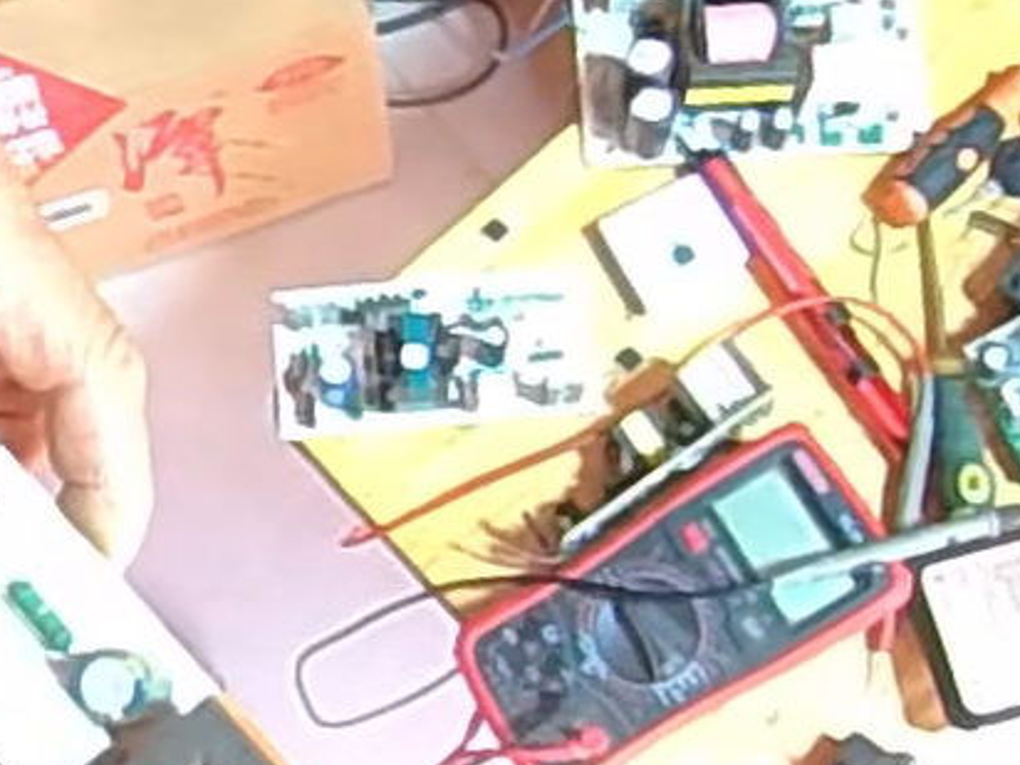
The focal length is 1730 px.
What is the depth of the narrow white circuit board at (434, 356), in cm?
78.8
